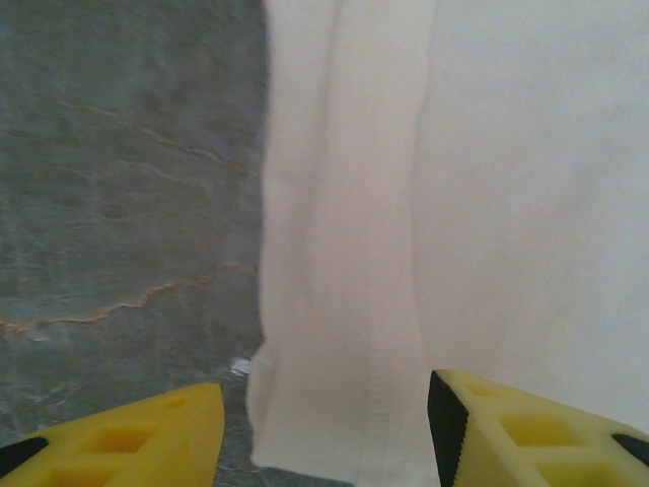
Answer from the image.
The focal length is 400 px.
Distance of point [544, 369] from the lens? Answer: 5 in.
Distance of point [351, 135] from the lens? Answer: 5 in.
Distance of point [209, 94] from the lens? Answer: 5 in.
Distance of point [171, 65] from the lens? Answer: 5 in.
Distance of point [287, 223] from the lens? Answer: 5 in.
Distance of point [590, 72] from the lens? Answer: 5 in.
